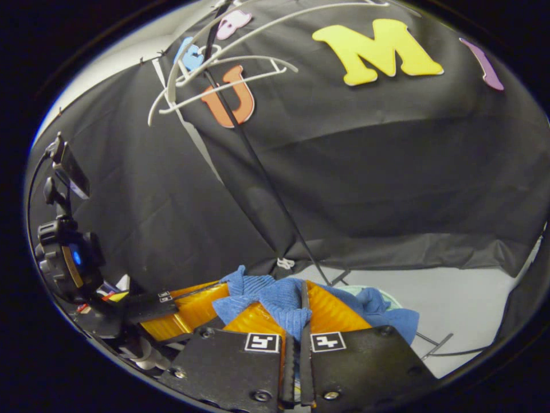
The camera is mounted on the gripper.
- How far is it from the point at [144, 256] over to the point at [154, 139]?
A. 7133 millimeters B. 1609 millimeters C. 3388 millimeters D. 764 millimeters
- D.
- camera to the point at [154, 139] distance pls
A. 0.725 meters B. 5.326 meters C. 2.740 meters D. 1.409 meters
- A.
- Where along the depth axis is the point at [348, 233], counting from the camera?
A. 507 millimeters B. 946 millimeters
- B.
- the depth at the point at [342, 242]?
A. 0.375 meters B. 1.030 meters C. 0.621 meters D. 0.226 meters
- B.
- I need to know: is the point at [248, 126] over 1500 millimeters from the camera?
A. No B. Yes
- A.
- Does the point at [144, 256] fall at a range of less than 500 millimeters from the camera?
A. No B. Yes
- A.
